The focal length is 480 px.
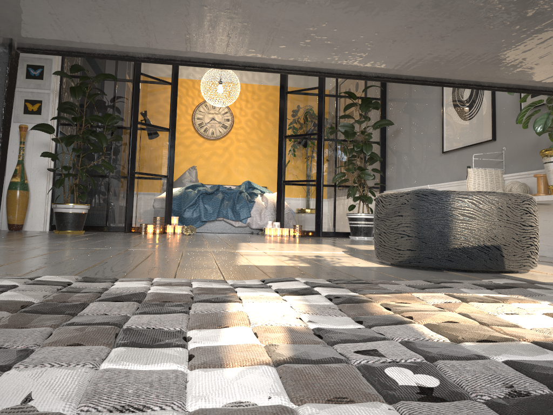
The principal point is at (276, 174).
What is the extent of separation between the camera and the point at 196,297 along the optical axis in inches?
40.7

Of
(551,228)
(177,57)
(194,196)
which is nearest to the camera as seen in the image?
(177,57)

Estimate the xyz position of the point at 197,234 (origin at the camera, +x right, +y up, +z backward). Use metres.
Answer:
(-0.88, -0.67, -5.37)

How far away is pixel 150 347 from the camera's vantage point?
658mm

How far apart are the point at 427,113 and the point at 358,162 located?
48.9 inches

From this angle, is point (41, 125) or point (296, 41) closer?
point (296, 41)

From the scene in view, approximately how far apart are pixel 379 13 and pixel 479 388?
0.45 metres

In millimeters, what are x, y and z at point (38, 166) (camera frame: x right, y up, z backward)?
(-2630, 90, -5271)

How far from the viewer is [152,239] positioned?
398 centimetres

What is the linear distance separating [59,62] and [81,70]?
0.46m

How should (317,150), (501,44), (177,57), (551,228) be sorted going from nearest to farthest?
1. (501,44)
2. (177,57)
3. (551,228)
4. (317,150)

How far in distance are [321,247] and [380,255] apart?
4.35 ft

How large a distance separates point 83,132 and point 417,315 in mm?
4932

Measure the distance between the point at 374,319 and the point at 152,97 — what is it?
4963 millimetres

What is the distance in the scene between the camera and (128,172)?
5.13m

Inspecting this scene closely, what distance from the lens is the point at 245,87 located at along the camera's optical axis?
8.62m

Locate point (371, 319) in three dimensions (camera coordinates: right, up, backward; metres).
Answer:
(0.18, -0.27, -0.88)

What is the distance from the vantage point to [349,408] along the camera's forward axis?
458 millimetres

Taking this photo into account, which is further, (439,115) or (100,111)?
(100,111)

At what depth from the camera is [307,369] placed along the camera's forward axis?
1.81 feet

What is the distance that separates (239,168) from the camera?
27.8 ft

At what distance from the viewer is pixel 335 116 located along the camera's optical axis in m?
6.07
